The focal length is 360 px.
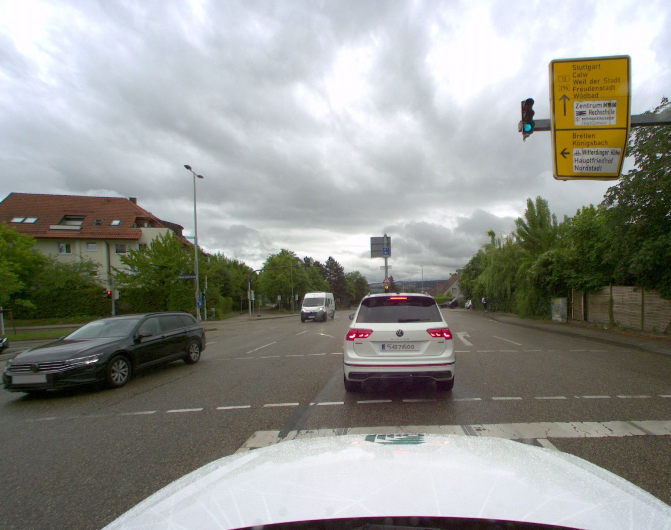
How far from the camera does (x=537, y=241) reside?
21387 mm

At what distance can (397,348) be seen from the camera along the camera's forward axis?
17.3ft

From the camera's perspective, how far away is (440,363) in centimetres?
510

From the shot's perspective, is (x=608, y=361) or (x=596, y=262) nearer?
(x=608, y=361)

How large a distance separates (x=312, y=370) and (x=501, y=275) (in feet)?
90.1

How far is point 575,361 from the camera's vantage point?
7.80 m

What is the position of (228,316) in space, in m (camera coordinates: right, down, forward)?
(-12.82, 6.49, 46.88)

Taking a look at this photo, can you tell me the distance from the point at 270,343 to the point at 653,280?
15.0m

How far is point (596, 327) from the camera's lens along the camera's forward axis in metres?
15.0

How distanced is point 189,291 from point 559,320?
32164 mm

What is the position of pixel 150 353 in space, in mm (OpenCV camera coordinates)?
(-4094, 2022, 8794)

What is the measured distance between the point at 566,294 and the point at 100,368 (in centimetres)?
2064

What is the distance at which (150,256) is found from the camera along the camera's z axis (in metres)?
38.4

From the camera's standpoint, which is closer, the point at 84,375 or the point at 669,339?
the point at 84,375

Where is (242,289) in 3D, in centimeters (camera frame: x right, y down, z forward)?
(-1509, 440, 6390)

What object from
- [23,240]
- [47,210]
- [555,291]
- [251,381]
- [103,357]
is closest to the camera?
[251,381]

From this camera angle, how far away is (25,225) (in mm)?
43801

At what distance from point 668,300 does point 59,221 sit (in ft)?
176

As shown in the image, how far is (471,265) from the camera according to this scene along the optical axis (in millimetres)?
46184

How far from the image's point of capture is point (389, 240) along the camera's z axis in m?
35.7

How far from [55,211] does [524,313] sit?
50471mm

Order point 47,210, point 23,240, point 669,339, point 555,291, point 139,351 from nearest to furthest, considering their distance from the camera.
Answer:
point 139,351, point 669,339, point 555,291, point 23,240, point 47,210

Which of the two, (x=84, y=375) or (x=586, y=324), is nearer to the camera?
(x=84, y=375)
